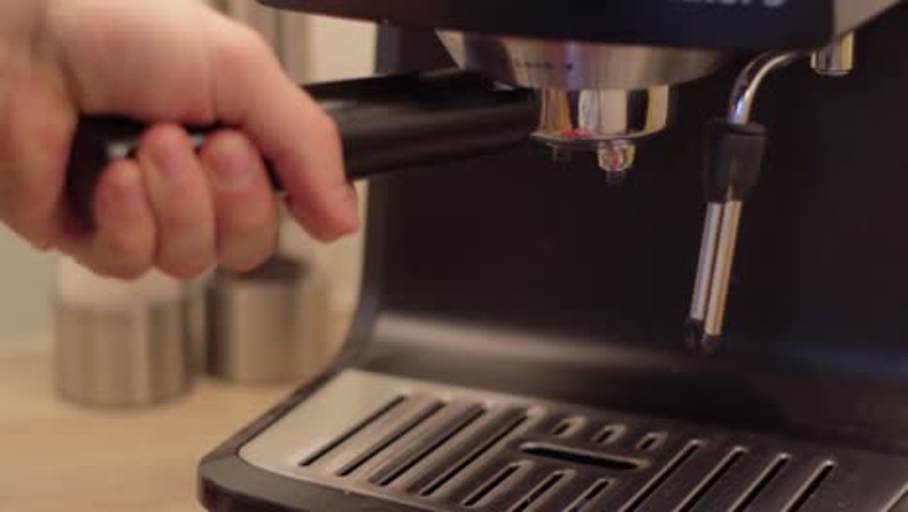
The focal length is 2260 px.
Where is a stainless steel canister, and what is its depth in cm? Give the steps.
Position in the image: (121, 338)
Opposite edges: (57, 293), (189, 384)
Size in the image = √((189 - 57)² + (384 - 293)²) = 160 px
Real size ≈ 7.9 cm
Distance from the camera = focal length × real size / size in the image = 2260 × 7.9 / 160 = 111.6 cm
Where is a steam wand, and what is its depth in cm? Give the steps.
Position in the image: (736, 183)
Opposite edges: (689, 346), (786, 55)
Size in the image = √((786 - 689)² + (346 - 55)²) = 307 px
Real size ≈ 10.7 cm
Distance from the camera = focal length × real size / size in the image = 2260 × 10.7 / 307 = 78.8 cm
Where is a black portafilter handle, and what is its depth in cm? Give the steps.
Position in the image: (361, 125)
Opposite edges: (70, 160), (536, 105)
Size in the image = √((536 - 70)² + (160 - 105)²) = 469 px
Real size ≈ 15.3 cm
Distance from the camera = focal length × real size / size in the image = 2260 × 15.3 / 469 = 73.7 cm
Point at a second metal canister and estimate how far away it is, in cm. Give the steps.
Position in the image: (266, 324)
Opposite edges: (218, 375), (313, 272)
Size in the image = √((313 - 218)² + (375 - 272)²) = 140 px
Real size ≈ 7.1 cm
Distance from the camera = focal length × real size / size in the image = 2260 × 7.1 / 140 = 114.6 cm
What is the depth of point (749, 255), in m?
0.92
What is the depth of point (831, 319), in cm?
91.1
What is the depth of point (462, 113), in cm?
74.5
